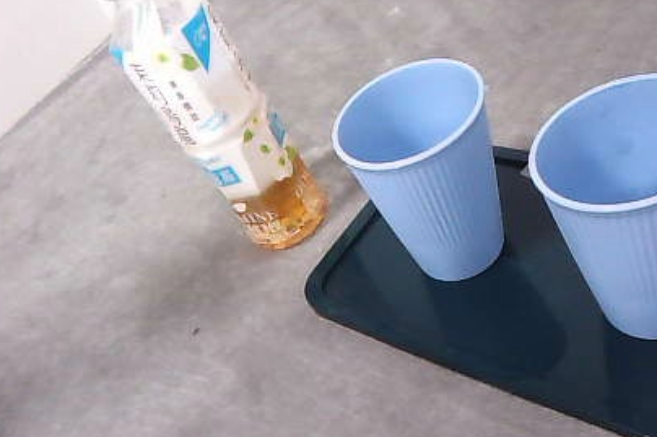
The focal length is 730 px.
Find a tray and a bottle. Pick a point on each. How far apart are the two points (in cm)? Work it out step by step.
Tray: pixel (522, 328), depth ≈ 40.7 cm
Bottle: pixel (171, 46), depth ≈ 40.2 cm
Difference across the image ≈ 24.7 cm
Depth difference = 40.7 − 40.2 = 0.5 cm
Straight-line distance = √(difference across the image² + depth difference²) = √(24.7² + 0.5²) = 24.7 cm
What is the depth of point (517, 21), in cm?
58.9
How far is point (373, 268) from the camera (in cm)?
48.1
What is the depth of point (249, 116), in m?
0.450
